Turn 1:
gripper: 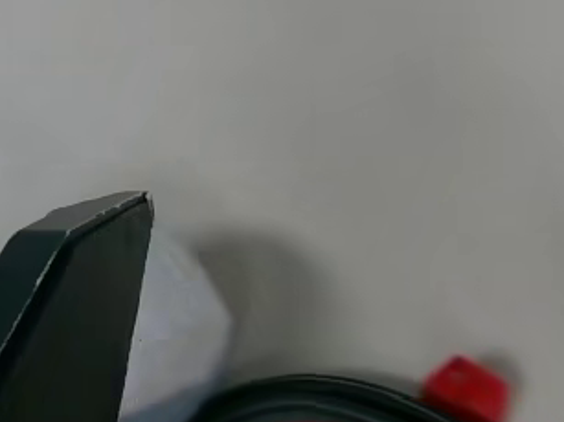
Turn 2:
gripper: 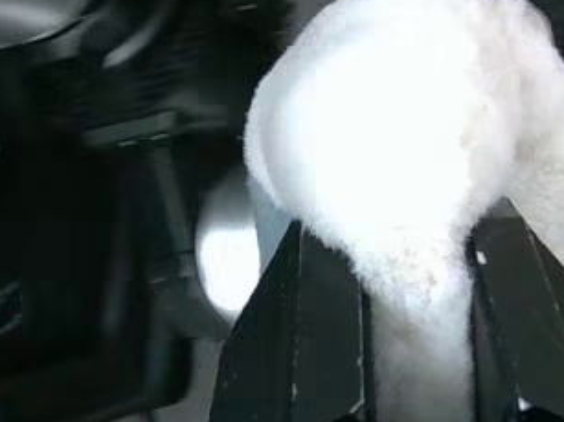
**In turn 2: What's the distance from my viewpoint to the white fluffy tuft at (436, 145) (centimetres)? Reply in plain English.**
About 7.6 centimeters from the camera.

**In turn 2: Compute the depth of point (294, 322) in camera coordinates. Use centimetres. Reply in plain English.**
Somewhere near 7.2 centimeters.

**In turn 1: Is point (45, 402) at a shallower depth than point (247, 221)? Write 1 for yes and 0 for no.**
1

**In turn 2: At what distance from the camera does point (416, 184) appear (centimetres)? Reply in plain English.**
Maybe 7.6 centimeters.

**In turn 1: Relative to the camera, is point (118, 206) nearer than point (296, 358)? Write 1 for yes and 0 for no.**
1

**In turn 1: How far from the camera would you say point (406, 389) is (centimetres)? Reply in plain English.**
Point (406, 389) sits about 22.3 centimeters away.

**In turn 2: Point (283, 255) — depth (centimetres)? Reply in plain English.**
The depth is 7.8 centimeters.

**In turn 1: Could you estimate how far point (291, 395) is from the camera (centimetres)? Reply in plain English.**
22.0 centimeters, roughly.

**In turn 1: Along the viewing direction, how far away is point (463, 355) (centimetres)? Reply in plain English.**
About 22.0 centimeters.

